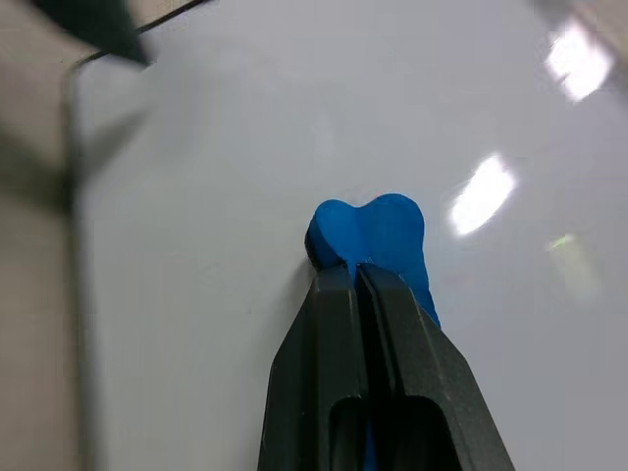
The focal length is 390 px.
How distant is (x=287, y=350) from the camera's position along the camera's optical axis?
68 mm

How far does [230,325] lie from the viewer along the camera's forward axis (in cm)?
12.2

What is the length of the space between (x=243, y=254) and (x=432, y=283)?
2.47 inches

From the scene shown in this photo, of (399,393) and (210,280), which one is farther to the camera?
(210,280)

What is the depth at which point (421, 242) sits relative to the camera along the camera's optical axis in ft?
0.38

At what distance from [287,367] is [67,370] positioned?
0.10m

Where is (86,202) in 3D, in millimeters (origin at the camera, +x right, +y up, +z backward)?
(-94, 14, -162)

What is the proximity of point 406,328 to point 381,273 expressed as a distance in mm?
18

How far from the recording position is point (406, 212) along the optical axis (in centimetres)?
12.0

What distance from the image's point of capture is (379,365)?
6.6 cm

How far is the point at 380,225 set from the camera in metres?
0.12

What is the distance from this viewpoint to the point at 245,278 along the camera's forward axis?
127mm

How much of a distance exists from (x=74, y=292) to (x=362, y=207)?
11.2 cm

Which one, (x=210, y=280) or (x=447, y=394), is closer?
(x=447, y=394)

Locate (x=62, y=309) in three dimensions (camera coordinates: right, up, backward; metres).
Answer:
(-0.088, -0.027, -0.137)

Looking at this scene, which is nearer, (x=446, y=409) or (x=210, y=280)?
(x=446, y=409)

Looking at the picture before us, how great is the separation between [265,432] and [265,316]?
0.06 meters

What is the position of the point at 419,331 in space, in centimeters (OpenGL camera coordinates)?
(1.9, -1.7, -6.7)

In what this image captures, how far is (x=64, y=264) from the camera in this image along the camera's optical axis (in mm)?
148

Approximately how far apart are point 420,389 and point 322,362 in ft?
0.05

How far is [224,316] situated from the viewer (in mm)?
124
